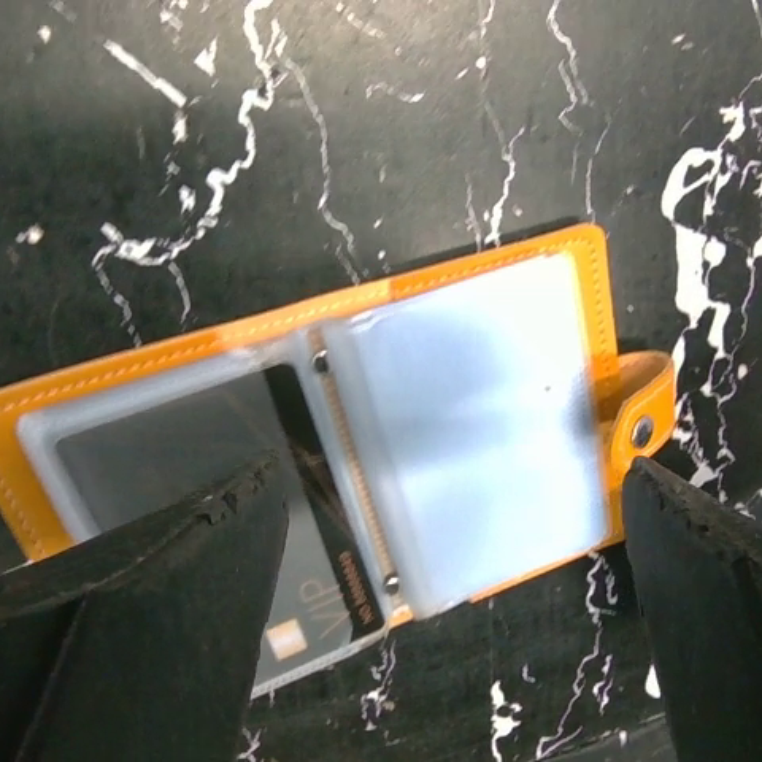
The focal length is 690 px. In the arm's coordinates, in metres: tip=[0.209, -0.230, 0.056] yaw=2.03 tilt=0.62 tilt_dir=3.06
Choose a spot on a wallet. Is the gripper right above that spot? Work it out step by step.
Wallet: at (440, 396)
Spot straight below the gripper: (412, 417)
Error right in the image ≈ 0.008 m
Error up in the image ≈ 0.005 m
Image right, in the arm's axes = (cos(yaw), sin(yaw)) = (cos(2.03), sin(2.03)) = (-0.443, 0.896)
Image up, in the arm's axes = (-sin(yaw), cos(yaw)) = (-0.896, -0.443)
Move = error right · image right + error up · image up = 0.008 · (-0.443, 0.896) + 0.005 · (-0.896, -0.443) = (-0.008, 0.005) m
Goal = tip + move = (0.209, -0.230) + (-0.008, 0.005) = (0.201, -0.225) m
Distance to move = √((-0.008)² + 0.005²) = 0.009 m
Lined up (within 0.02 m)? 0.009 < 0.02, so yes
